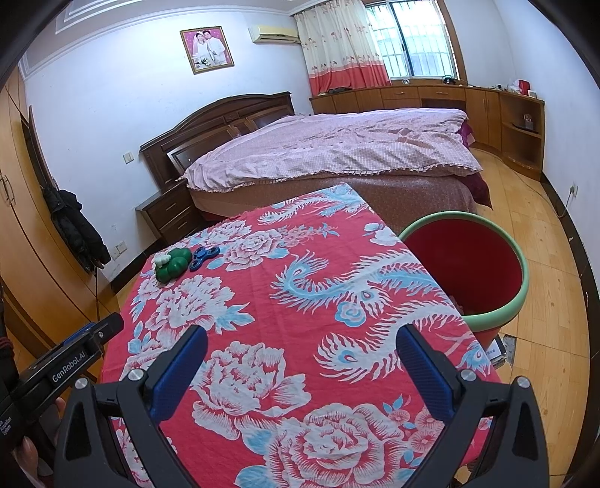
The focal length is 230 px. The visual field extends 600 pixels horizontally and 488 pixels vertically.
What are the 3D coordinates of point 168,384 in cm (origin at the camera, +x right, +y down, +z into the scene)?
(-5.0, 4.7, 6.8)

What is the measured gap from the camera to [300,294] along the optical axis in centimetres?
29.5

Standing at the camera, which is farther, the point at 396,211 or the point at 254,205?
the point at 254,205

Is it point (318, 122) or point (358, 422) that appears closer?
point (358, 422)

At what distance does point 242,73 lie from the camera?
79.20 inches

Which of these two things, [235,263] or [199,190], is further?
[199,190]

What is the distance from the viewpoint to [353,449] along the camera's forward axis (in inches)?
5.42

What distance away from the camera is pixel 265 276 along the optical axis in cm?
34.3

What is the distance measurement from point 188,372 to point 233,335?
0.19 meters

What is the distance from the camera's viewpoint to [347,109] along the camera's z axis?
2734 millimetres

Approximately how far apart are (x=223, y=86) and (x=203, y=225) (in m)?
1.63

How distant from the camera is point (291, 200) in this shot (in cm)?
53.1

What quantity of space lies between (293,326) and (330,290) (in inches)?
2.56

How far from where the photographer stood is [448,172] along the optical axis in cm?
60.1

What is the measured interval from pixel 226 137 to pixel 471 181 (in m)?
2.24

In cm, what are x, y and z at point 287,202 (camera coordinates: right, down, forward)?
(-3.3, -13.7, 52.7)

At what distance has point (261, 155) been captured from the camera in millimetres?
1299

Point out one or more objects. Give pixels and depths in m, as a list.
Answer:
- red floral cloth (300,300): 0.285 m
- green pumpkin-shaped toy (173,264): 0.413 m
- blue fidget spinner (201,257): 0.435 m
